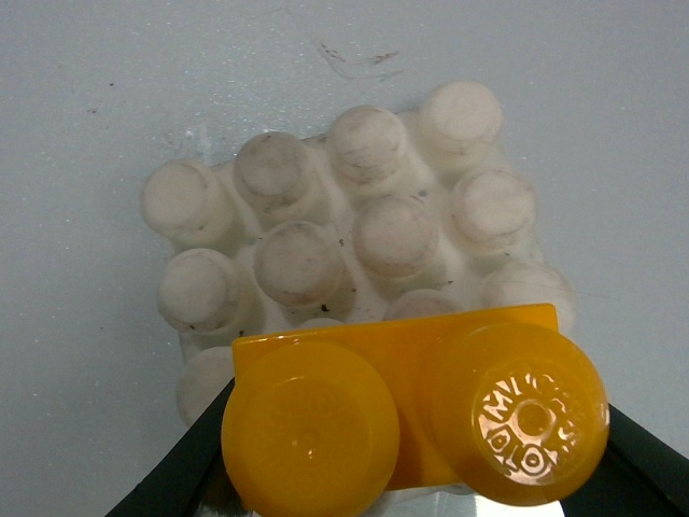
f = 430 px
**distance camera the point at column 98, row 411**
6 inches

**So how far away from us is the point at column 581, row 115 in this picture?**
6 inches

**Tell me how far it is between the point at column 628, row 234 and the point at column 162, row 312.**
6 inches

